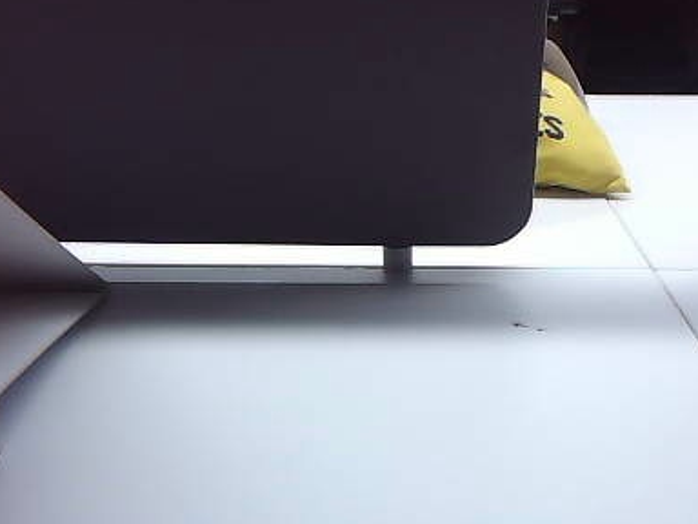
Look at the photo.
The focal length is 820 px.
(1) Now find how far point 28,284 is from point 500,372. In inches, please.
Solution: Just about 12.7 inches.
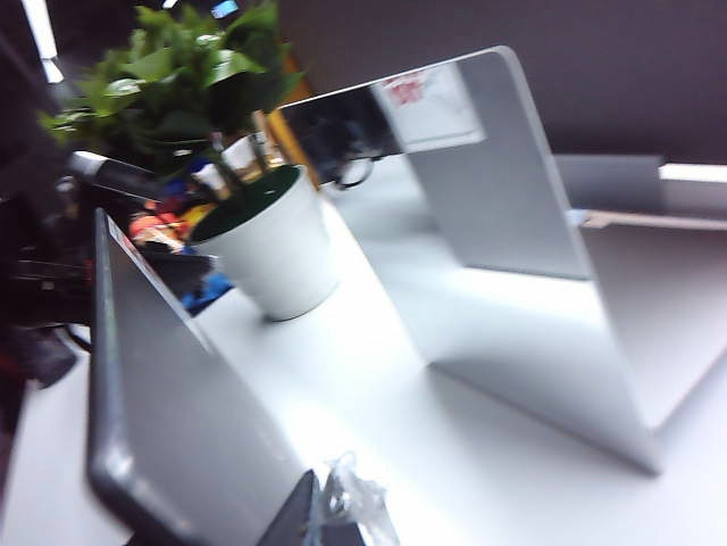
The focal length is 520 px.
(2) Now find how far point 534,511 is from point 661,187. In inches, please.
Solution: Just about 12.1 inches.
